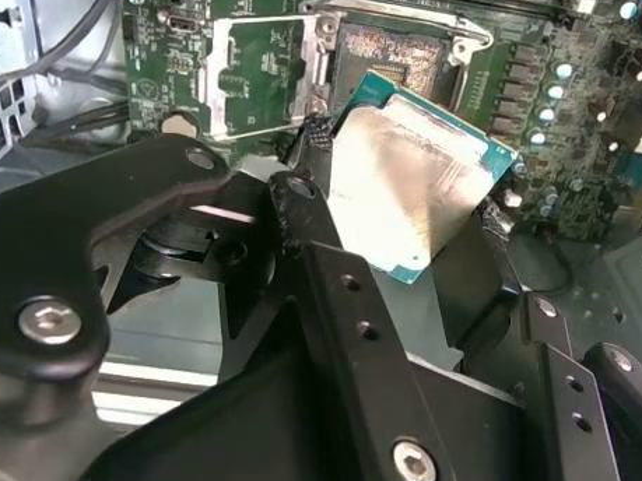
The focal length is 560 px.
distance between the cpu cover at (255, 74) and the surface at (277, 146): 4.1 cm
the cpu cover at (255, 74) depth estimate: 30.7 cm
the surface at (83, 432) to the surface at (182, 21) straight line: 25.6 cm
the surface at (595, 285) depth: 30.7 cm
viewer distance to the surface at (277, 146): 32.2 cm
